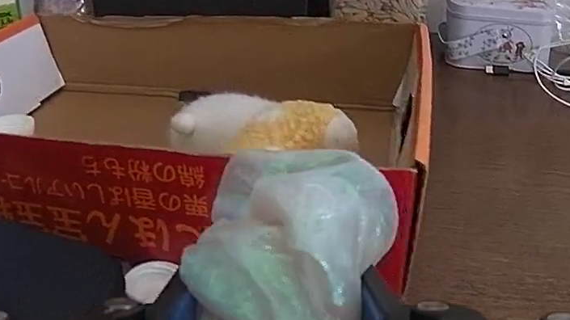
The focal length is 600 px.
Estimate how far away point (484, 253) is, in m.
0.29
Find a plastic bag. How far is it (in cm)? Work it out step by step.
Pixel: (286, 248)
Endpoints: (181, 265), (360, 285)
Apparent size = √((360 - 181)² + (285 - 265)²) = 180 px
Physical size ≈ 3.6 cm
Depth = focal length × physical size / apparent size = 600 × 3.6 / 180 = 12.0 cm
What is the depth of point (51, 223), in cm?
28.0
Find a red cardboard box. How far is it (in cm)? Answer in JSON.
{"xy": [98, 175], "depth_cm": 25.8}
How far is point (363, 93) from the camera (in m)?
0.45
